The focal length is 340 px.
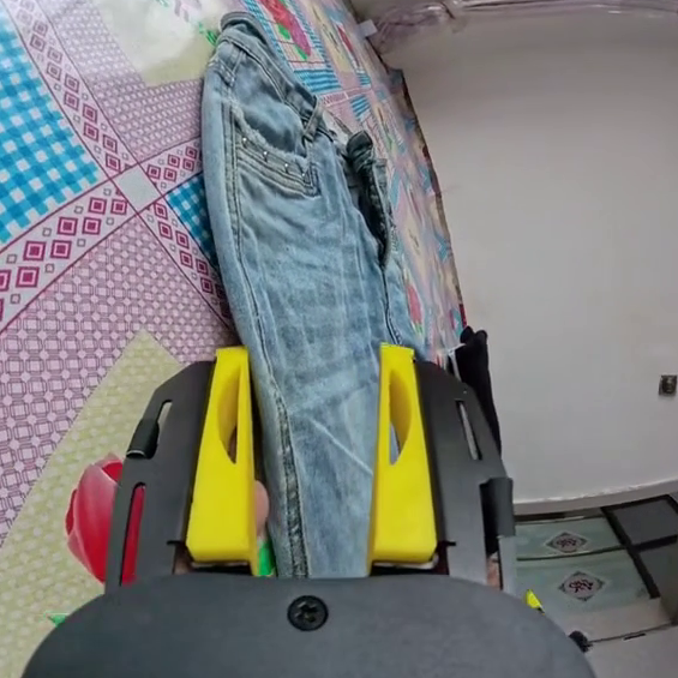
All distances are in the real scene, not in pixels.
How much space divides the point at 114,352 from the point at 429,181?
1658 millimetres

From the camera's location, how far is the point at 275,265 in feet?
0.71

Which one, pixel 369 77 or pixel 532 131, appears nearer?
pixel 369 77

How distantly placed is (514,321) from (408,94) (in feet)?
4.13

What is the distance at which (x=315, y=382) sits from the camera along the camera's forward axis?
239 millimetres

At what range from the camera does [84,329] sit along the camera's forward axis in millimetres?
103

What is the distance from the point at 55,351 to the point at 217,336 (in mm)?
86

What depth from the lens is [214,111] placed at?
0.548 feet

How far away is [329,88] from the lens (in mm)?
440

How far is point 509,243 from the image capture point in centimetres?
138.6

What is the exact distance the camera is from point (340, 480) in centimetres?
24.0

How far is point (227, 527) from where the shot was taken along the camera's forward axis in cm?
6.3

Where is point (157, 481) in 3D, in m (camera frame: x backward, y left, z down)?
(-0.069, 0.043, 0.034)

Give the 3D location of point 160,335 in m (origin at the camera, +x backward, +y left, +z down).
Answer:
(-0.136, 0.079, -0.002)

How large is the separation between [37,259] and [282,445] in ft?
0.47

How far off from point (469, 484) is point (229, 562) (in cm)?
5.8

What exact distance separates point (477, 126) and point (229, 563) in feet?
6.03

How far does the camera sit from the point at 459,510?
0.07 metres

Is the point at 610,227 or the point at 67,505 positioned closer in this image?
the point at 67,505

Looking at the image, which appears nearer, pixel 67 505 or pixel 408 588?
pixel 408 588

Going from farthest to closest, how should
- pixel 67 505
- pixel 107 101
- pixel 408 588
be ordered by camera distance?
pixel 107 101
pixel 67 505
pixel 408 588

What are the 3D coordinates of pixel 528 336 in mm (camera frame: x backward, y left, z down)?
(-1376, -846, -18)

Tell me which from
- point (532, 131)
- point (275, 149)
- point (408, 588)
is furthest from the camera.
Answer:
point (532, 131)
